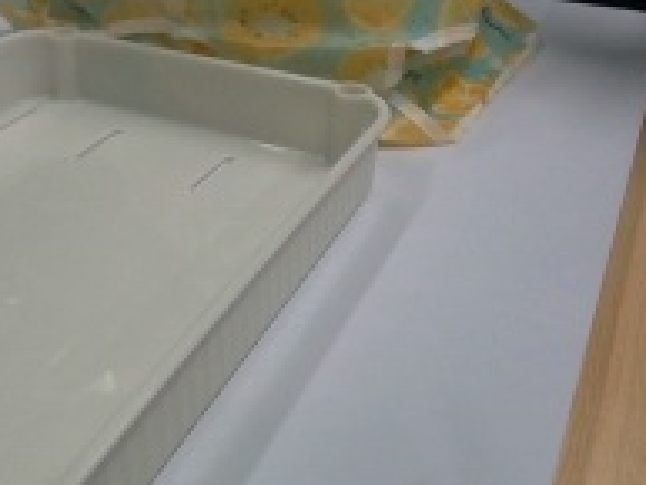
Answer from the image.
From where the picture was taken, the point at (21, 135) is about 34.8cm away.
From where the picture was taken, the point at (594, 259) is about 29.8cm away.
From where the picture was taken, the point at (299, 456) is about 20.9cm away.
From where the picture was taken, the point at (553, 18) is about 53.1cm away.
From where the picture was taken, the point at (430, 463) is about 21.1cm away.
